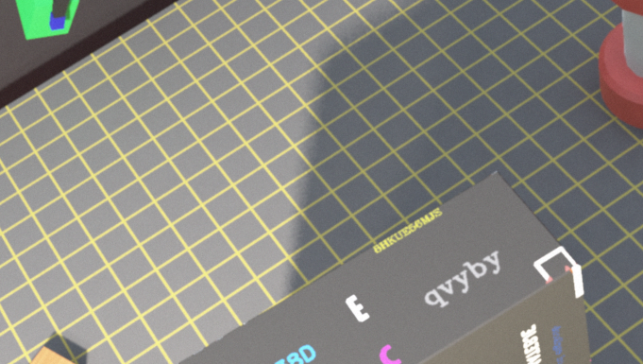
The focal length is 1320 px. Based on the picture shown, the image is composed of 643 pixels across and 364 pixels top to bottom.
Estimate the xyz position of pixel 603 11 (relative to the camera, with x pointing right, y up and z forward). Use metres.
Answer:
(0.206, 0.124, 0.967)

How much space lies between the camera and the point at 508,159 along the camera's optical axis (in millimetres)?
910

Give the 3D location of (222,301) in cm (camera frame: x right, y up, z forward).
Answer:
(-6.7, -8.1, 89.4)

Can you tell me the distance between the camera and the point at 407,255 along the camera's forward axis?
553 mm

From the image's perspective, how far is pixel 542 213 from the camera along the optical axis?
2.885 feet

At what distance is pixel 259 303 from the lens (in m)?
0.886

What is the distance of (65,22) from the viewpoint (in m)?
0.978

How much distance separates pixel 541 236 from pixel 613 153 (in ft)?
1.209

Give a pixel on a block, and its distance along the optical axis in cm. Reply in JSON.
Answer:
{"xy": [41, 1], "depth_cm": 93.9}

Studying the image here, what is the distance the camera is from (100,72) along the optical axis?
104.3 cm

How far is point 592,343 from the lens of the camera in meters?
0.817

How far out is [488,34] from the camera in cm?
97.9

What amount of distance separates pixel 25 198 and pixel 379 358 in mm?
522

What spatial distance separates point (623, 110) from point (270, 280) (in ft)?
0.867
